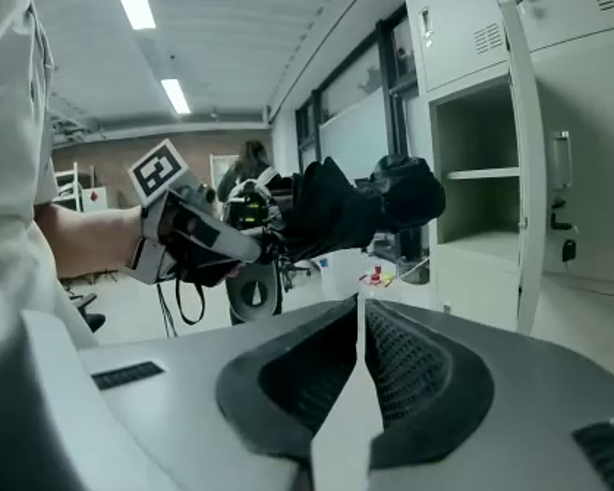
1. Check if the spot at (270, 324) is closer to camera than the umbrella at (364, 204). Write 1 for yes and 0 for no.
1
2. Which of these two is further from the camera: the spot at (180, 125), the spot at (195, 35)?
Of the spot at (180, 125) and the spot at (195, 35), the one with the larger depth is the spot at (180, 125).
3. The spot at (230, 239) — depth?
The spot at (230, 239) sits 24 centimeters from the camera.
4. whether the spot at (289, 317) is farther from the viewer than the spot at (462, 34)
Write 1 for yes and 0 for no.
0
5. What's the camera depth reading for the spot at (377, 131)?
Relative to the camera, the spot at (377, 131) sits at a depth of 184 centimeters.
